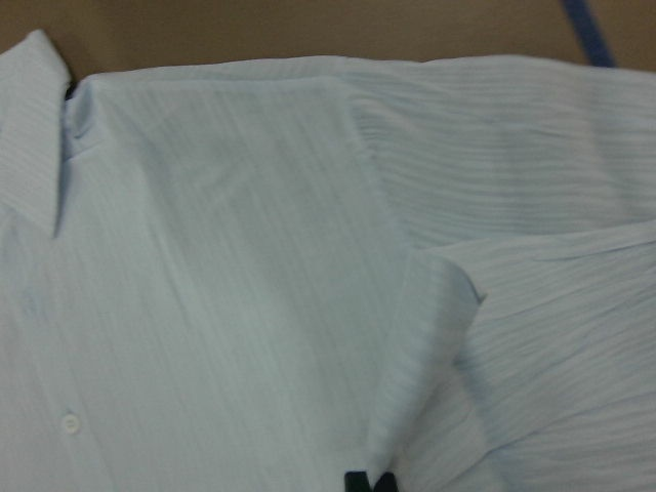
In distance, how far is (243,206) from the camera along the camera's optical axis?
26.3 cm

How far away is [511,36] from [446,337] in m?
0.144

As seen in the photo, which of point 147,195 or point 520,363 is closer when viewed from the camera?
point 520,363

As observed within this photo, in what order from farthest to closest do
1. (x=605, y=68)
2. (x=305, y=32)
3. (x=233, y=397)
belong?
(x=233, y=397) > (x=305, y=32) > (x=605, y=68)

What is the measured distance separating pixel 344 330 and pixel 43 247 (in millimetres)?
201

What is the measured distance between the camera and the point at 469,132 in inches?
9.07

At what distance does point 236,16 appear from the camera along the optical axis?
0.259m

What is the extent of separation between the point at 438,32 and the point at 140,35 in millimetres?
169

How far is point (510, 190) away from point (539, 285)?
0.048 metres

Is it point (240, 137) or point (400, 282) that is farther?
point (240, 137)

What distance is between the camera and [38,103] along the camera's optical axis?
29.4cm

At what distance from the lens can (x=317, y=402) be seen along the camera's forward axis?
0.838ft

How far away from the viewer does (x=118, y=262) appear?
0.287m

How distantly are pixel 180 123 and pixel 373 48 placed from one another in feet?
0.378

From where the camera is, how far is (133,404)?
28.8cm

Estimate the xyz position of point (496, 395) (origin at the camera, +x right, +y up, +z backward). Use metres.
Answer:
(0.081, -0.073, -0.228)

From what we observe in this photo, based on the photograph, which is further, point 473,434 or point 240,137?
point 240,137

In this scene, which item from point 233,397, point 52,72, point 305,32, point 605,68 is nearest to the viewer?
point 605,68

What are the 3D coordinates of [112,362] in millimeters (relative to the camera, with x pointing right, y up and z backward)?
(-134, -73, -292)

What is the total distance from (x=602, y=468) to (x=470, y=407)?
0.221ft

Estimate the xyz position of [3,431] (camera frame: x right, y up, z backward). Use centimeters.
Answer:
(-21.9, -12.6, -31.7)

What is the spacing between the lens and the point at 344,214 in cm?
24.6

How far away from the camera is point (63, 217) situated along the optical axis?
0.969 ft
